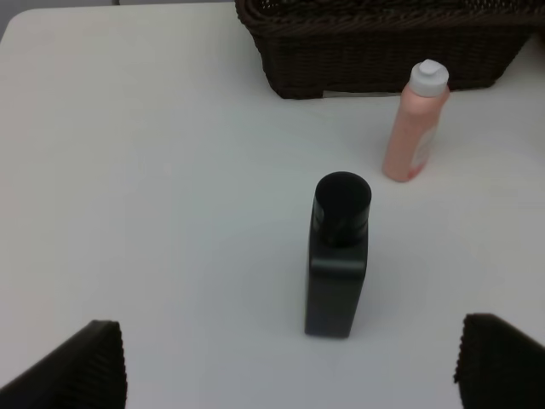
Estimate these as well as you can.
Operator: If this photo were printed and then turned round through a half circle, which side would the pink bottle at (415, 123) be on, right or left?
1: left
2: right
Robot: 1: left
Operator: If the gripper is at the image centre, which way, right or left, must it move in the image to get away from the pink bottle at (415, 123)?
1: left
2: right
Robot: 1: left
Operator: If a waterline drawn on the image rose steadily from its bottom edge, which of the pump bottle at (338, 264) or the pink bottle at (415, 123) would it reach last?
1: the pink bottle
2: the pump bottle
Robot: 1: the pink bottle
